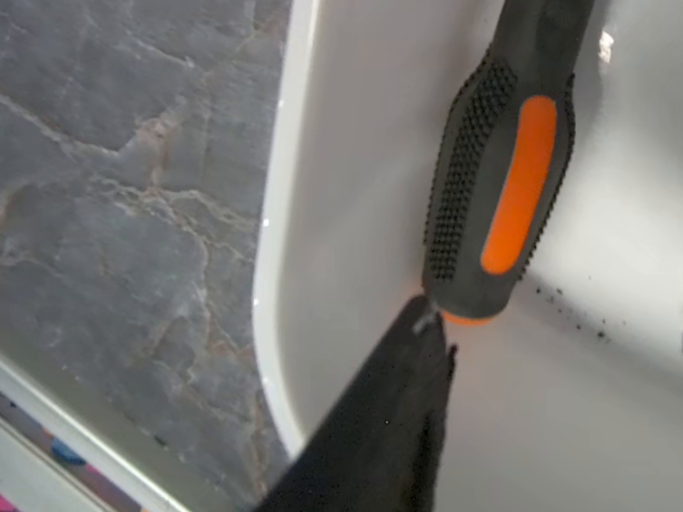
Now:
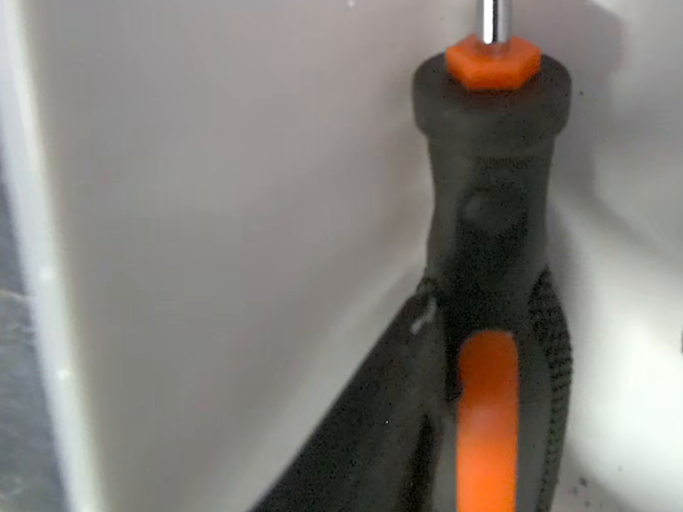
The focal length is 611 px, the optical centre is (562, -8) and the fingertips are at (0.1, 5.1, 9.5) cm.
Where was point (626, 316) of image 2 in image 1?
[607, 147]
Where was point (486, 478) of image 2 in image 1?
[516, 206]
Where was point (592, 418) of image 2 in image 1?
[573, 232]
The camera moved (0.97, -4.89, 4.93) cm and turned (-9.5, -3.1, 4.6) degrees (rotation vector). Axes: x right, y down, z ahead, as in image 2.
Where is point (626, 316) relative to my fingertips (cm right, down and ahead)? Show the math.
Same point in image 1: (607, 147)
Lens distortion: small
With the camera's turn undone = (607, 147) rotated by (9.5, 3.1, -4.6) degrees = (647, 38)
Disparity in y = 38 - 316 = -278 px
Pixels from centre = 38 - (-8) = 46 px
Depth = (focal length × move down - pixels from centre × move ahead) / disparity = (611 × (-4.89) - 46 × 4.93) / (-278) = (-2987.79 - 226.78) / (-278) = -3214.57 / (-278) = 11.6 cm
Right of the camera ≈ 1.2 cm
Down from the camera ≈ 5.8 cm
Offset = (right, down, depth) - fingertips = (1.2, 5.8, 11.6) - (0.1, 5.1, 9.5) = (1.1, 0.7, 2.1) cm
Would the fingertips close on that exact spot? no
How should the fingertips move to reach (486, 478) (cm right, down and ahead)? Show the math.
Same point in image 1: (516, 206)
Lens distortion: small
With the camera's turn undone = (516, 206) rotated by (9.5, 3.1, -4.6) degrees = (563, 99)
Disparity in y = 99 - 478 = -379 px
Pixels from centre = 99 - (-8) = 107 px
Depth = (focal length × move down - pixels from centre × move ahead) / disparity = (611 × (-4.89) - 107 × 4.93) / (-379) = (-2987.79 - 527.51) / (-379) = -3515.3 / (-379) = 9.3 cm
Right of the camera ≈ -1.2 cm
Down from the camera ≈ 6.9 cm
Offset = (right, down, depth) - fingertips = (-1.2, 6.9, 9.3) - (0.1, 5.1, 9.5) = (-1.3, 1.8, -0.2) cm
Would the fingertips close on that exact spot? maybe
